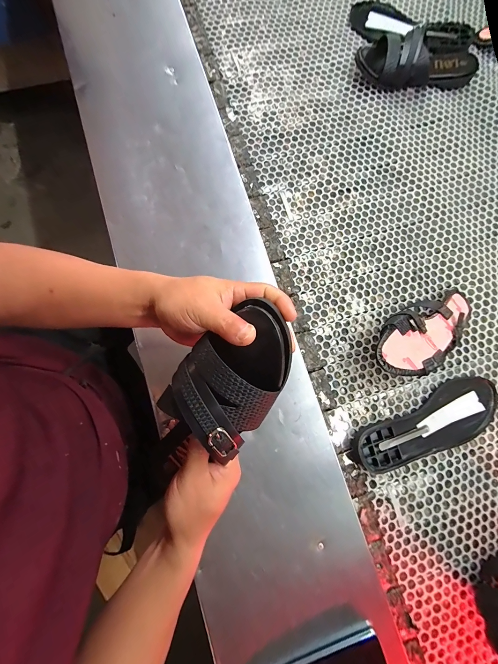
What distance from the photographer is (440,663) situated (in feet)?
1.213

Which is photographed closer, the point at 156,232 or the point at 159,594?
the point at 159,594

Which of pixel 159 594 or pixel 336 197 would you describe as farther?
pixel 336 197

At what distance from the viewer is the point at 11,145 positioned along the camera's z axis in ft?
4.598

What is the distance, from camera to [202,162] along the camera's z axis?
45.8 cm

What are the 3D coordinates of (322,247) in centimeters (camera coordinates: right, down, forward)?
(13.1, -15.1, 46.7)

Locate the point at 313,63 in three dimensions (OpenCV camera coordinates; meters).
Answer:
(0.131, -0.546, 0.525)

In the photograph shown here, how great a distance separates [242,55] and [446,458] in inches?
32.37

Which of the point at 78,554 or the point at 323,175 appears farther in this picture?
the point at 323,175

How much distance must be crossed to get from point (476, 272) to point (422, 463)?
1.114ft

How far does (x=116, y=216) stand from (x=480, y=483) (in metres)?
0.718

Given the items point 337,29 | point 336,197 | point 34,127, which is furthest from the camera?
point 34,127

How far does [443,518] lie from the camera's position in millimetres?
399

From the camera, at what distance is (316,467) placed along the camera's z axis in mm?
384

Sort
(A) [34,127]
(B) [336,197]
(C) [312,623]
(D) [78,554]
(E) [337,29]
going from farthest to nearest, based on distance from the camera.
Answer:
(A) [34,127] > (E) [337,29] > (B) [336,197] > (C) [312,623] > (D) [78,554]

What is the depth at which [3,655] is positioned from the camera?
0.569 ft

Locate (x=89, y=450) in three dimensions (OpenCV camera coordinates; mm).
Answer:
(-181, 134, 303)

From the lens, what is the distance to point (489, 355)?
0.442m

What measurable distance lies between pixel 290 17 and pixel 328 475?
87.2 cm

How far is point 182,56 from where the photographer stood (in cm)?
47.3

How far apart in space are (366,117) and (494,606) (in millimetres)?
788

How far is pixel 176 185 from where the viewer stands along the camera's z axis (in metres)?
0.453

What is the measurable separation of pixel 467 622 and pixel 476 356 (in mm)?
382
